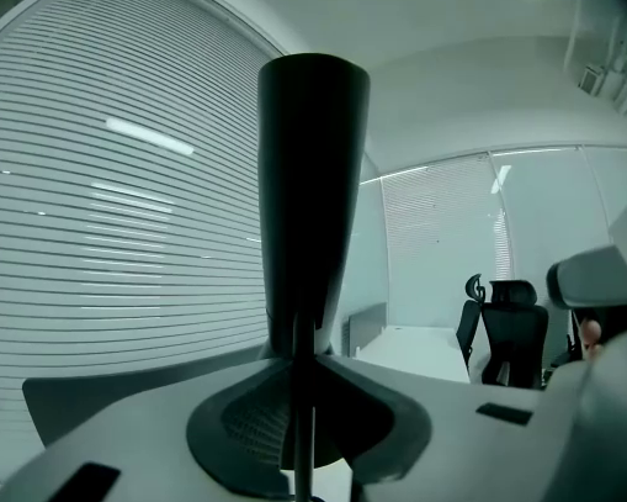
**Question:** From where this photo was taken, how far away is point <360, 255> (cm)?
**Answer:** 114.2 centimetres.

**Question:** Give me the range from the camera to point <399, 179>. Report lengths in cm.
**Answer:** 172.5 centimetres.

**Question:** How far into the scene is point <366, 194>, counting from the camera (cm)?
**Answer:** 139.5 centimetres.

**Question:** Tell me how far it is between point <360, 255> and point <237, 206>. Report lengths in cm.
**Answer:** 83.5 centimetres.

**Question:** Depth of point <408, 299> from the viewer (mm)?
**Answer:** 1569 millimetres.

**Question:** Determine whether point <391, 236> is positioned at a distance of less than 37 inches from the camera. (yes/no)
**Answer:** No.

